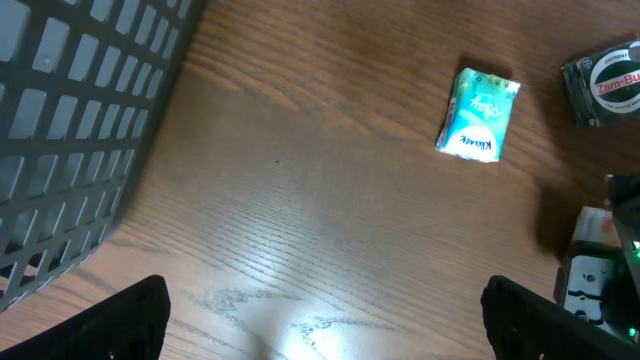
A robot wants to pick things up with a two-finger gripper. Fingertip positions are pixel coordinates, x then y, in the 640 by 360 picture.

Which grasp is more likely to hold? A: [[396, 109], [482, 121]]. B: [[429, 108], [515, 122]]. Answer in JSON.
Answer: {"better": "B", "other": "finger_hits_object"}

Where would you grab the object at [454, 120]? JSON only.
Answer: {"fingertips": [[430, 106], [513, 129]]}

